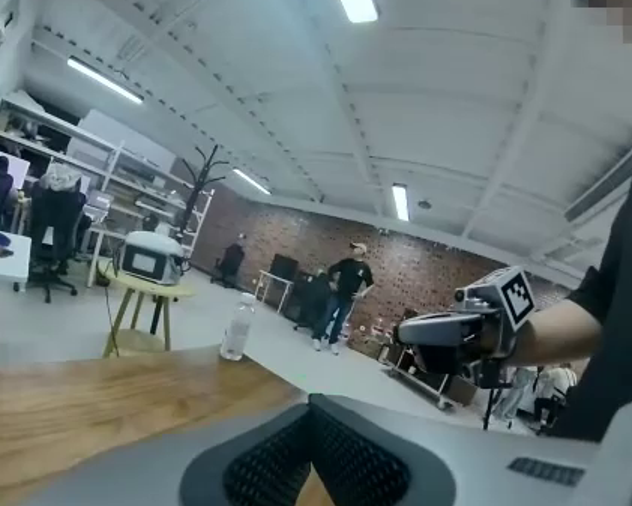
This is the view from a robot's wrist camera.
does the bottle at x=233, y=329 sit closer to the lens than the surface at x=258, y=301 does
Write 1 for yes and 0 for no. 1
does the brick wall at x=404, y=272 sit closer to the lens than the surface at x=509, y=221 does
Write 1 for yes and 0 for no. 0
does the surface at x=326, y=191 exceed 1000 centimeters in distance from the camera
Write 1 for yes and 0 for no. 0
